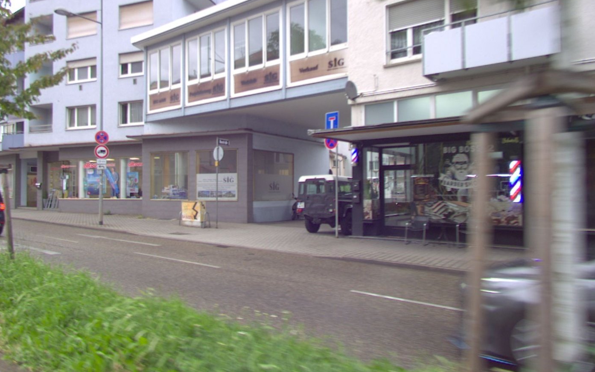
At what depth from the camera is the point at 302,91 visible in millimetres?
15753

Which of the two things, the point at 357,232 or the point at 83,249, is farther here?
the point at 357,232

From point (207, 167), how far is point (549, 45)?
21539 millimetres

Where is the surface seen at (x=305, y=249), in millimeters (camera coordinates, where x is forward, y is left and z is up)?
(11952, -209, -1710)

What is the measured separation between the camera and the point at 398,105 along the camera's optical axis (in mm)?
13323

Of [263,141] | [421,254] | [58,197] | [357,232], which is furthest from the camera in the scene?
[58,197]

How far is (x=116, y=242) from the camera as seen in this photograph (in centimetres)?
1274

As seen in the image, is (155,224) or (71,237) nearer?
(71,237)

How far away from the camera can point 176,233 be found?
1604 cm

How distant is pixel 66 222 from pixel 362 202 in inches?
576

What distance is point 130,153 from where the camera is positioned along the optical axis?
2328 cm

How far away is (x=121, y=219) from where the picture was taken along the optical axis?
21.2 metres

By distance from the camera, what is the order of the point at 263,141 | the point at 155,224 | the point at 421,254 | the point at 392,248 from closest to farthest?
the point at 421,254, the point at 392,248, the point at 155,224, the point at 263,141

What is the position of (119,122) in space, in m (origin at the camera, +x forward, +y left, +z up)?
(23.64, 10.29, 3.56)

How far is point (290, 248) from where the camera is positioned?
12.0 meters

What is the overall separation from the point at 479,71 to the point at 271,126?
11.1m

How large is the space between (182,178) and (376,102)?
1114 cm

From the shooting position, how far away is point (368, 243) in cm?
1308

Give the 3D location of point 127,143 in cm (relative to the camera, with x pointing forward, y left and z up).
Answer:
(2272, 944, 225)

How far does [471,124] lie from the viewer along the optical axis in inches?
431

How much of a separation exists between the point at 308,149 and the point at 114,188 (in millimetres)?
11382

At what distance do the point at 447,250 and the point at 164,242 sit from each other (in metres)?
8.27
